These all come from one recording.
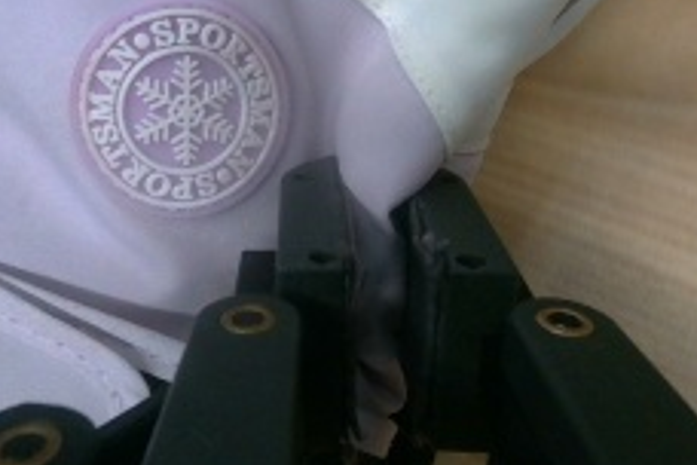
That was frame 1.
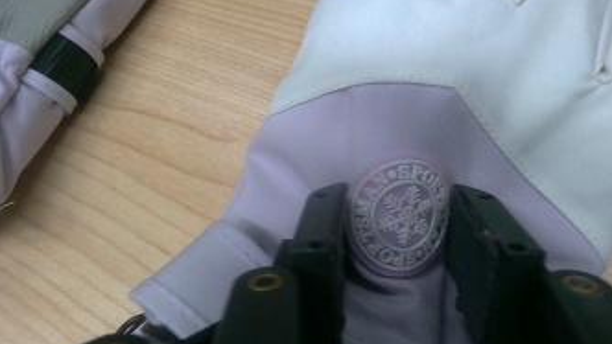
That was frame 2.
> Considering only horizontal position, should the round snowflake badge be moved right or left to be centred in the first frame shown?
right
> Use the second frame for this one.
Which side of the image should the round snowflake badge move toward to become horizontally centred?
left
